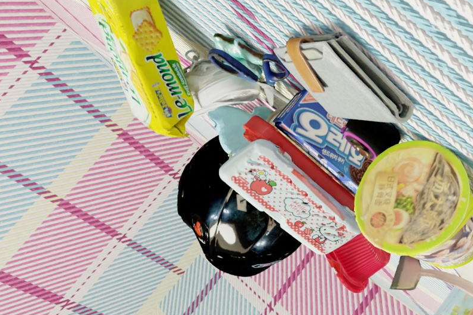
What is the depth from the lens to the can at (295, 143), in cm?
79.9
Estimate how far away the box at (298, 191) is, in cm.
69.7
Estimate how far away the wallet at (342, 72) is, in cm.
50.3
